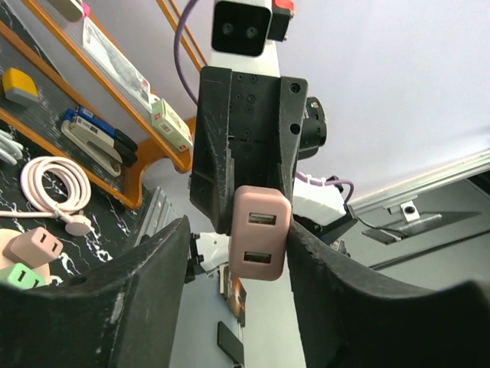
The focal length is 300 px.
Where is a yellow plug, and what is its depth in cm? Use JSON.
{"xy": [19, 87], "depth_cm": 46.2}
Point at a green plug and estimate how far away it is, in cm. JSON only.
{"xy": [19, 276], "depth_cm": 30.9}
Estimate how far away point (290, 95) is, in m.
0.217
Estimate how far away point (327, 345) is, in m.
0.080
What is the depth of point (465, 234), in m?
2.398
